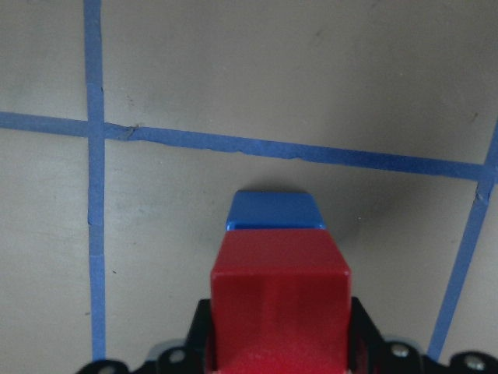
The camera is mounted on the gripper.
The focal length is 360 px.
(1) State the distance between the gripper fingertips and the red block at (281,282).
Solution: Around 1.1 in, I'd say.
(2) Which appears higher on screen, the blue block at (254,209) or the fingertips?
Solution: In the image, the blue block at (254,209) appears higher than the fingertips.
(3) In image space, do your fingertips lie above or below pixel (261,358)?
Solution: In the frame, the fingertips are above pixel (261,358).
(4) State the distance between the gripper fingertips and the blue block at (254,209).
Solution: Around 2.2 in, I'd say.
